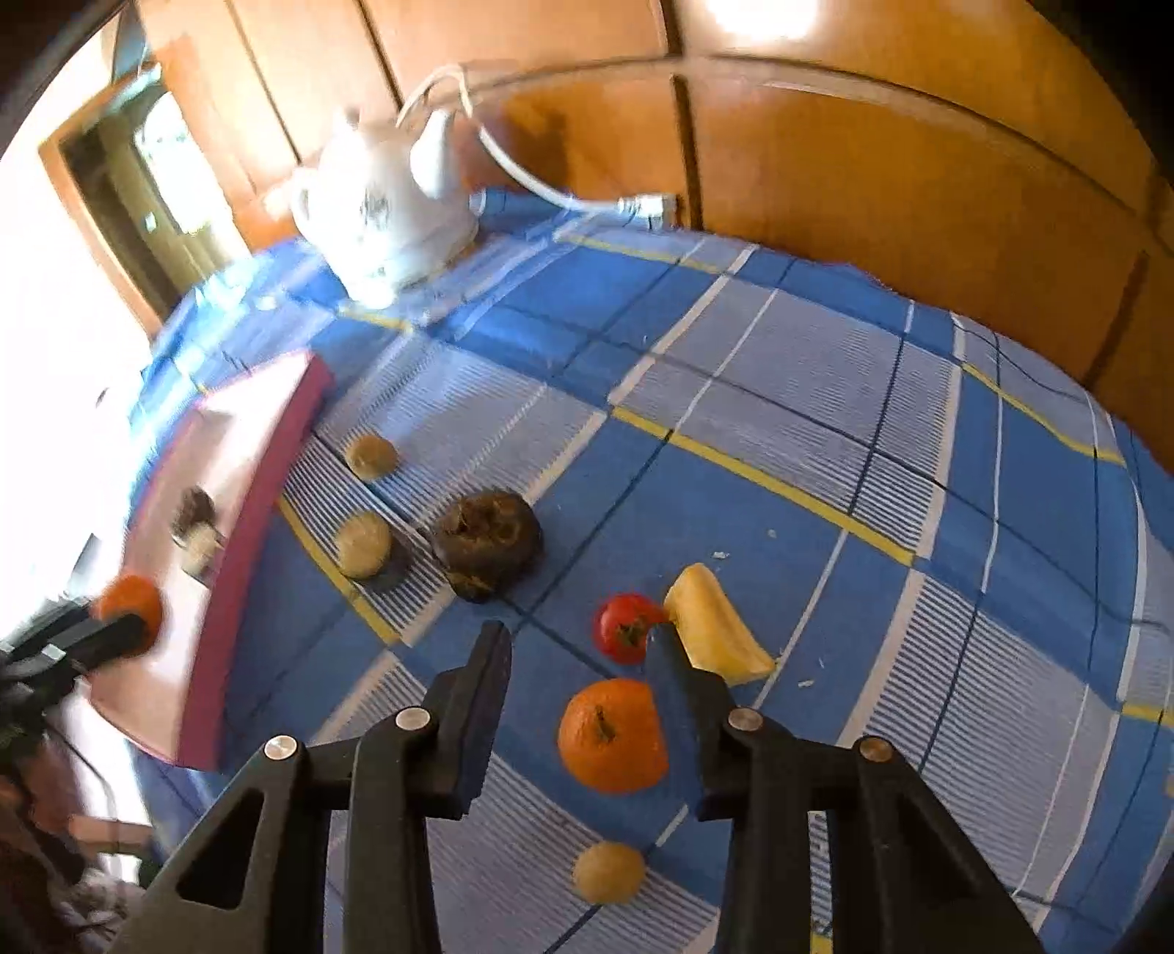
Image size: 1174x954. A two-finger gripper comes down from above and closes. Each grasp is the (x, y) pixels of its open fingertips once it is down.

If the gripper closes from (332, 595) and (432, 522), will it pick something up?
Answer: Yes

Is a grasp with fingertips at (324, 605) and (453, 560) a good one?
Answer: No

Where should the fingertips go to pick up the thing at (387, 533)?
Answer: [[347, 605], [414, 517]]

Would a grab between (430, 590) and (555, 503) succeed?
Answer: Yes

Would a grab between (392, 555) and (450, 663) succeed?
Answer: No

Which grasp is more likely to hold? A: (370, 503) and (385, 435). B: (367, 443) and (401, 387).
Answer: A

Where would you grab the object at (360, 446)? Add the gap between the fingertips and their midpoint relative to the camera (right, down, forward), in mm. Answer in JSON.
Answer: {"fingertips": [[351, 492], [409, 440]], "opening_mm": 44, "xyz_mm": [-110, -26, 234]}

